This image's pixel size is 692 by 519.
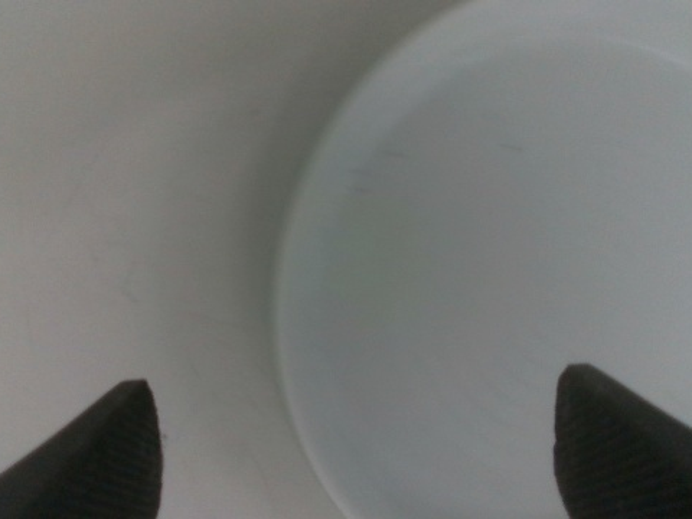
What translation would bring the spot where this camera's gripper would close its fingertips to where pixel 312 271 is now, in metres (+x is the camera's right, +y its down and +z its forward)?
(-0.012, -0.028, 0.068)

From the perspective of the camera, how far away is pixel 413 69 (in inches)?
7.53

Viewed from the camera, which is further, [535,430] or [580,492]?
[535,430]

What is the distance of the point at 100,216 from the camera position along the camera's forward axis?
181 millimetres

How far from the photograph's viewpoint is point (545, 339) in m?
0.203

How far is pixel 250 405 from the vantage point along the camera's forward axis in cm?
18.9

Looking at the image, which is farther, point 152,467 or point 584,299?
point 584,299

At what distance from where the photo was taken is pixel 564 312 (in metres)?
0.205

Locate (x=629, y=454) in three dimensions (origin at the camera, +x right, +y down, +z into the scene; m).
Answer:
(0.040, 0.027, 0.092)

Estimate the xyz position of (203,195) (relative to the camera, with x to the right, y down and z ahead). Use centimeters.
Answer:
(-4.1, -1.8, 18.7)

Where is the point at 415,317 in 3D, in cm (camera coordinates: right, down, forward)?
(2.1, 1.7, 19.5)

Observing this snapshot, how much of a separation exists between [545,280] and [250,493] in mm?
109

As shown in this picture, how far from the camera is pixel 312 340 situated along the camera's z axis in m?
0.189

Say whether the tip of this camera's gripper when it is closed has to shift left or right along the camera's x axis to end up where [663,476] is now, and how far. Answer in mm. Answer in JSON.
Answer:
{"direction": "right", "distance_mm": 38}

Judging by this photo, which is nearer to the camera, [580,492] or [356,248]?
[580,492]

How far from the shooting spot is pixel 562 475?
0.116m

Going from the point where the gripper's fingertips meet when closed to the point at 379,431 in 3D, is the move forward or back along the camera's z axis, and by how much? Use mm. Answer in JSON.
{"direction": "forward", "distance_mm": 73}

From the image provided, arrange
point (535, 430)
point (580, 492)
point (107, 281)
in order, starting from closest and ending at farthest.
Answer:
point (580, 492)
point (107, 281)
point (535, 430)

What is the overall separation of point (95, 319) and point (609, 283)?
0.155 metres

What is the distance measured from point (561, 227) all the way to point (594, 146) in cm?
2.8

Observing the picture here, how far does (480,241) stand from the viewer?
0.200 m

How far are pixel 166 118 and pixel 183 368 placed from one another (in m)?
0.071

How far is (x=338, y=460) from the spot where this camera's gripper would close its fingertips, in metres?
0.078

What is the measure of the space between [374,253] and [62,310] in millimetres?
88

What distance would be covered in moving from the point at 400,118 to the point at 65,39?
0.316ft

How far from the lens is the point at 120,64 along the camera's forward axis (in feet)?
0.602

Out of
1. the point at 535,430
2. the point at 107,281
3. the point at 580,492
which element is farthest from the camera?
the point at 535,430
